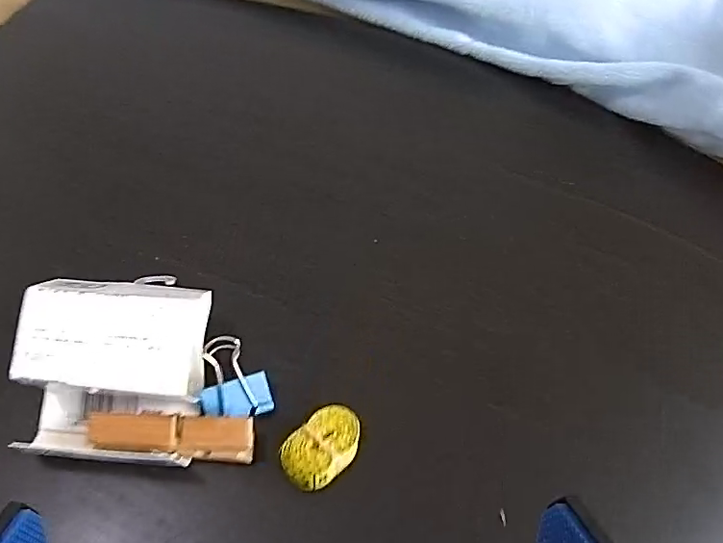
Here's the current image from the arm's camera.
### If the robot shifts sideways to the camera's right, does it go toward or away from the blue binder clip?
a. toward
b. away from
b.

### Looking at this photo directly, which side of the picture is the blue binder clip on, left or right?
a. right
b. left
b.

